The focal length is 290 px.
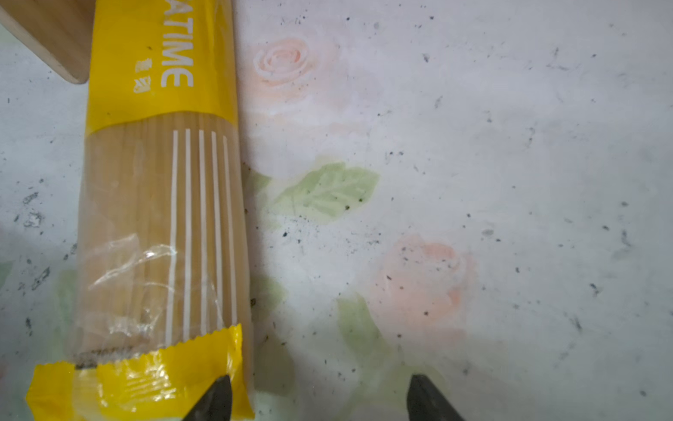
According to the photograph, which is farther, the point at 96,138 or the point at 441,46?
the point at 441,46

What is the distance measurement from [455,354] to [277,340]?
2.94 inches

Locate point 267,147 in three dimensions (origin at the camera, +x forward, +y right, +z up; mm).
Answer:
(163, -39, 33)

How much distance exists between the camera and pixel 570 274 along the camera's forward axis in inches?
4.97

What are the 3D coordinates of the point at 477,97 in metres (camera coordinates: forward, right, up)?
(0.163, 0.075, 0.056)

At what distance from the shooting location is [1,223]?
15.9 centimetres

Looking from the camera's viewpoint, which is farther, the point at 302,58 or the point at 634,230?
the point at 302,58

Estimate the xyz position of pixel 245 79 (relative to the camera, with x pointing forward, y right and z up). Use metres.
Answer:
(0.183, -0.058, 0.076)

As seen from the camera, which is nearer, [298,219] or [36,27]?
[298,219]

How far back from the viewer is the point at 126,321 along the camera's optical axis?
97 millimetres

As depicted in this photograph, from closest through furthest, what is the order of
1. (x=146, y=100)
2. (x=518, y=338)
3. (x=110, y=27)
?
(x=518, y=338)
(x=146, y=100)
(x=110, y=27)

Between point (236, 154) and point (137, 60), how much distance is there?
7.2 cm

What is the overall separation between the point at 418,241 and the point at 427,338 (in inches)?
1.55

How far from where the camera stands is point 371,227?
0.460 ft

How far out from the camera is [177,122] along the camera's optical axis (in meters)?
0.135

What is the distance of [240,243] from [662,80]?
0.724ft

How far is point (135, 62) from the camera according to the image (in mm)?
151

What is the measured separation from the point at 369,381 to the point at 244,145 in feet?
0.424

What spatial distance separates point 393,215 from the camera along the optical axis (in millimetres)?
142

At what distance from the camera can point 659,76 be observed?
0.159 metres

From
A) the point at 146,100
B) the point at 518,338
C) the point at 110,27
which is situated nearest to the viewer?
the point at 518,338

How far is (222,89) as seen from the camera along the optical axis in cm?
15.6

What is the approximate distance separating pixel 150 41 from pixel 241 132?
2.50 inches
